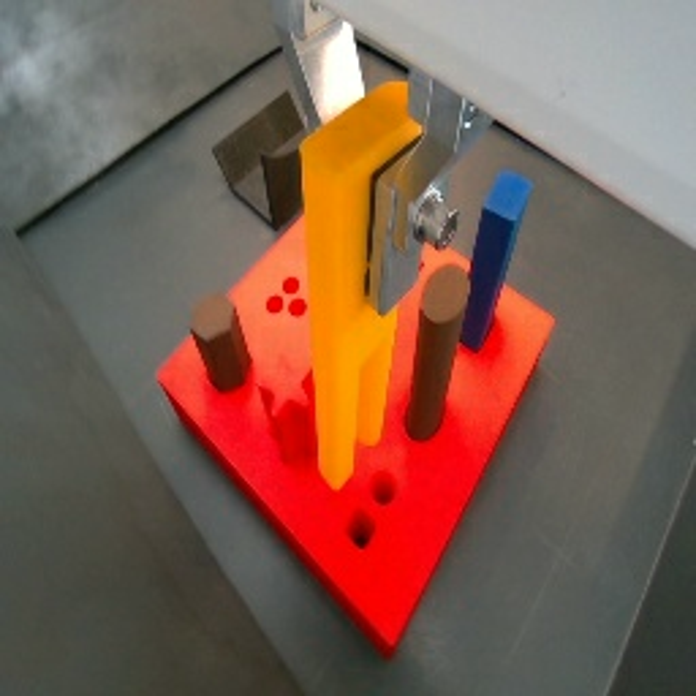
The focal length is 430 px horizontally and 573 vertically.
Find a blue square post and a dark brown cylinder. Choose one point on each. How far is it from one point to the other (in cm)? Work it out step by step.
Blue square post: pixel (507, 205), depth ≈ 25.6 cm
Dark brown cylinder: pixel (447, 294), depth ≈ 22.7 cm
Offset in the image plane ≈ 6.2 cm
Depth offset = 25.6 - 22.7 = 2.9 cm
Total distance = √(offset in the image plane² + depth offset²) = √(6.2² + 2.9²) = 6.8 cm
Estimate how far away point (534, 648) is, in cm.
28.3
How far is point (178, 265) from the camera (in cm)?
46.0
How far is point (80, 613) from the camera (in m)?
0.231
